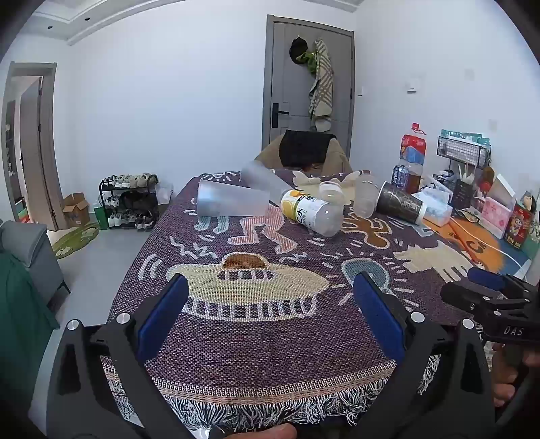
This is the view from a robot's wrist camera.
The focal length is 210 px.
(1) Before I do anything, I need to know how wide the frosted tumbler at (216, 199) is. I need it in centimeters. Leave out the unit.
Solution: 6.7
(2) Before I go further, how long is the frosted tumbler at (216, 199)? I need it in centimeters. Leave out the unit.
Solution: 15.4
